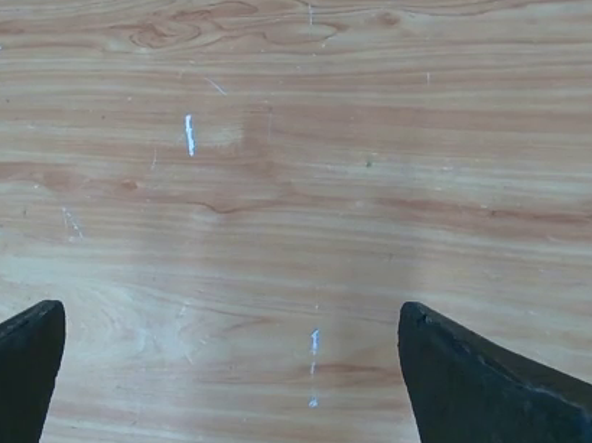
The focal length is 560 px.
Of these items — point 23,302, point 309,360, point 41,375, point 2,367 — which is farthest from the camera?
point 23,302

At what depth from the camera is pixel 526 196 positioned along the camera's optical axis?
31.4 cm

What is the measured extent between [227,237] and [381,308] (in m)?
0.095

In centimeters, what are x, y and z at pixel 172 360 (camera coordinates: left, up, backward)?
(7.1, -7.9, -31.3)

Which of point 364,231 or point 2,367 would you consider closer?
point 2,367

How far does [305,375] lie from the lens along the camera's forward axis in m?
0.305

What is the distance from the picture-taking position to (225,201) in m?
0.328

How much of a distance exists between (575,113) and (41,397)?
30.3 centimetres

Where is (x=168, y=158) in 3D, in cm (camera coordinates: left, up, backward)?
(7.8, 3.8, -33.7)

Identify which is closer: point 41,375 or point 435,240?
point 41,375

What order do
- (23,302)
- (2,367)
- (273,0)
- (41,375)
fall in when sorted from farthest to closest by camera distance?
(273,0) > (23,302) > (41,375) > (2,367)

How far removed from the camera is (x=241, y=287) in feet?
1.041

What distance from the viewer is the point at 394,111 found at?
0.330 metres

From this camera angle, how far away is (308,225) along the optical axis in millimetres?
321

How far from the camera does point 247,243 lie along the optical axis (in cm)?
32.2

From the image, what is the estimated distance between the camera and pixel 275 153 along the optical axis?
1.086 feet

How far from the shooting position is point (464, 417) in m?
0.111

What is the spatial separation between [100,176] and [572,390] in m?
0.301

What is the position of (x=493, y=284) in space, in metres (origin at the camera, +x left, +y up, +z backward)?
(-0.103, -0.034, -0.307)

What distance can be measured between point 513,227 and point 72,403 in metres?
0.266

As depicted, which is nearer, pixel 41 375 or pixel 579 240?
pixel 41 375

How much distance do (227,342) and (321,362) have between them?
0.053 metres

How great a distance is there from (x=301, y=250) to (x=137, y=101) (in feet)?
0.457
